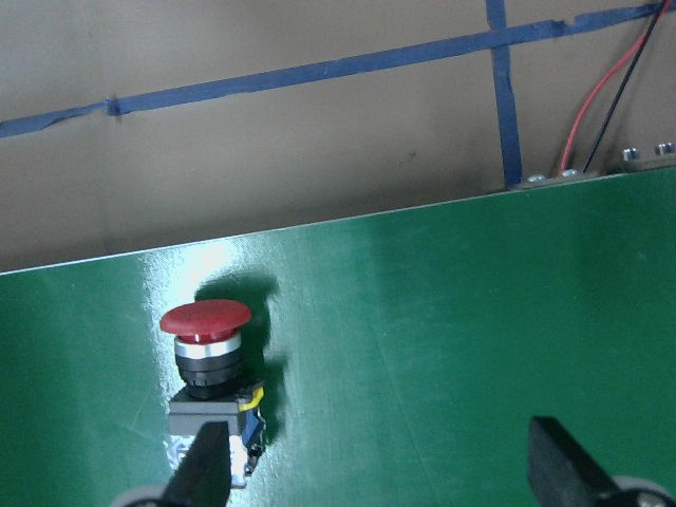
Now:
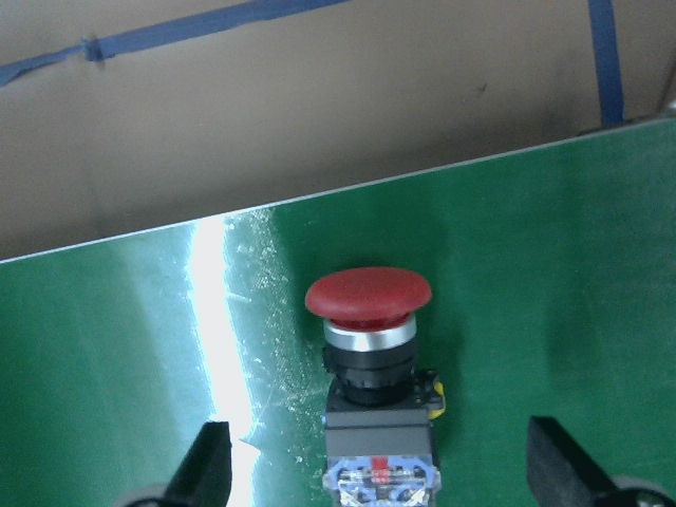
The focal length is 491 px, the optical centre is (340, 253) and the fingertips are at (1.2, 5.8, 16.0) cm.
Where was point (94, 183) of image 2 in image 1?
[105, 211]
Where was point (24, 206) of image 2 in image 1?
[48, 226]
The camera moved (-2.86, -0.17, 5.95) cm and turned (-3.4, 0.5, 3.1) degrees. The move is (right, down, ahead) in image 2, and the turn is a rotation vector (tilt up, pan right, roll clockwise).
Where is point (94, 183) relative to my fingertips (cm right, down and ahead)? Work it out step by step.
Same point in image 1: (105, 211)
Lens distortion: small, but the shift is too small to rely on once the turn is undone
Depth ≈ 25.2 cm
Right of the camera = (x - centre x) * depth / focal length = (94 - 340) * 25.2 / 491 = -12.6 cm
Down from the camera = (y - centre y) * depth / focal length = (183 - 253) * 25.2 / 491 = -3.6 cm
From the fingertips = (right, down, depth) - fingertips = (-12.6, -3.6, 25.2) - (1.2, 5.8, 16.0) = (-13.8, -9.4, 9.2) cm
Between the fingers? no
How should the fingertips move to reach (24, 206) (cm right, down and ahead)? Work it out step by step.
Same point in image 1: (48, 226)
Lens distortion: small
With the camera's turn undone = (48, 226) rotated by (3.4, -0.5, -3.1) degrees = (39, 213)
Disparity in x = 39 - 24 = 15 px
Pixels from centre = 39 - 340 = -301 px
Depth = (focal length * move right - pixels from centre * move ahead) / disparity = (491 * (-2.86) - (-301) * 5.95) / 15 = (-1404.26 - (-1790.95)) / 15 = 386.69 / 15 = 25.8 cm
Right of the camera = (x - centre x) * depth / focal length = (24 - 340) * 25.8 / 491 = -16.6 cm
Down from the camera = (y - centre y) * depth / focal length = (206 - 253) * 25.8 / 491 = -2.5 cm
From the fingertips = (right, down, depth) - fingertips = (-16.6, -2.5, 25.8) - (1.2, 5.8, 16.0) = (-17.8, -8.3, 9.8) cm
Between the fingers? no
